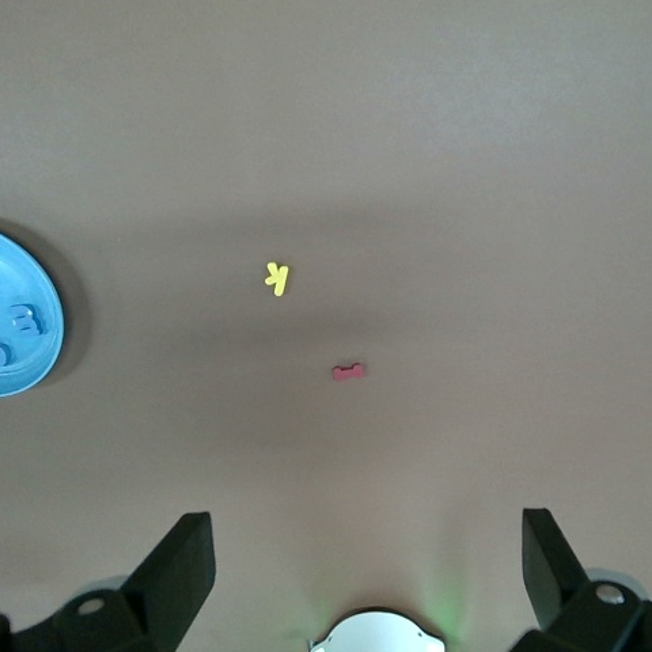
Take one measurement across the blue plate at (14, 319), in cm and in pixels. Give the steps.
True size ≈ 16.7 cm
Edges: (14, 243), (14, 393)
Size in pixels = 393 − 243 = 150 px
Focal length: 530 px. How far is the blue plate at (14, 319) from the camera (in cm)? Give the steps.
Distance from the camera = focal length × true size / size in pixels = 530 × 16.7 / 150 = 59.0 cm
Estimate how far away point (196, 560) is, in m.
0.136
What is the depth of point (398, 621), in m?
0.703
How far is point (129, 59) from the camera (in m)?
0.498
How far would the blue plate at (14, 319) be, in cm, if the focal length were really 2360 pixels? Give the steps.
Distance from the camera = focal length × true size / size in pixels = 2360 × 16.7 / 150 = 262.7 cm
